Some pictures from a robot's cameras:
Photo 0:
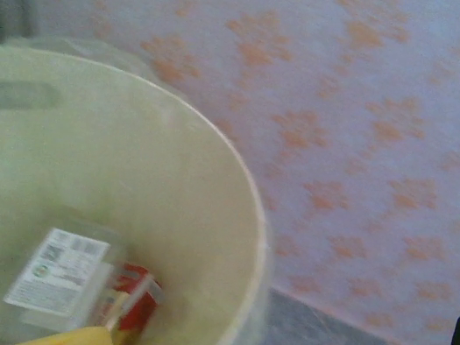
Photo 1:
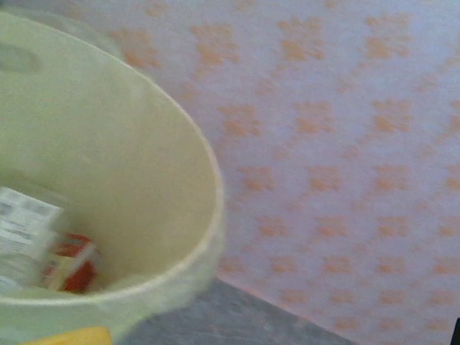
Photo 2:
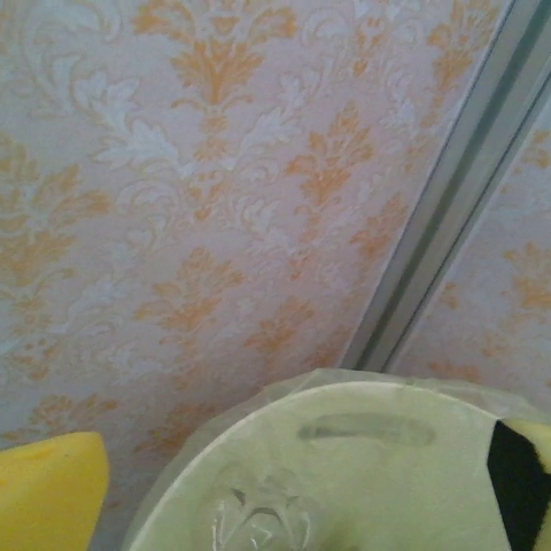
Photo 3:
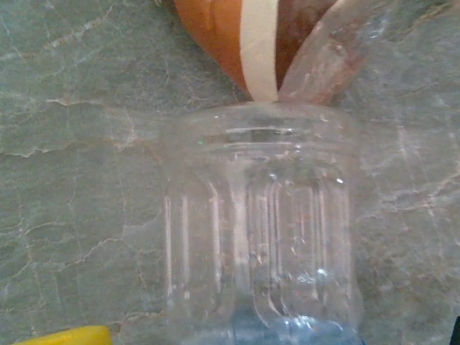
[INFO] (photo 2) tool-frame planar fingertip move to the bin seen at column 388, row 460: right: 2.4 inches, down: 6.5 inches
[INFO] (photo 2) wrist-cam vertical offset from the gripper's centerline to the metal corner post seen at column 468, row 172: up: 0.3 inches
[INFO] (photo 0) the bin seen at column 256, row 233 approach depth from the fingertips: 5.6 inches
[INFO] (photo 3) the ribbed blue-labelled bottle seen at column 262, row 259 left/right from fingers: left: 0.3 inches
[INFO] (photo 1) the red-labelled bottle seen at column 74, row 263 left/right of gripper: left
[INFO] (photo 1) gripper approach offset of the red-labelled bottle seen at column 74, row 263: 10.7 inches
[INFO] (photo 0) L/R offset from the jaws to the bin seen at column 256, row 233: left: 0.7 inches
